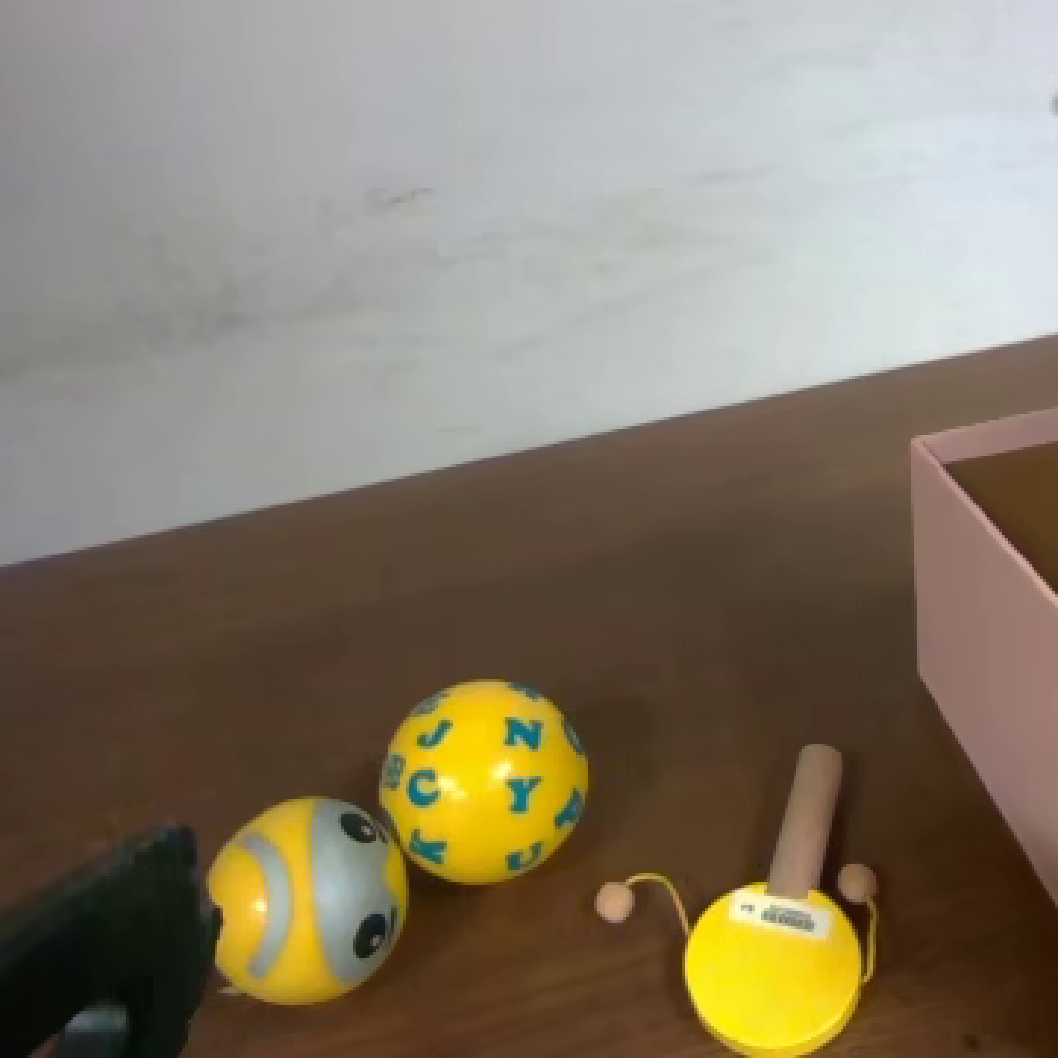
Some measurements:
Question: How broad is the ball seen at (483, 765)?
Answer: 61 mm

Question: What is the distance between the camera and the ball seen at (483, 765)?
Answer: It's roughly 281 mm from the lens.

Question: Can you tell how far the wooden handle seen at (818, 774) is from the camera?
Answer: Close to 314 mm.

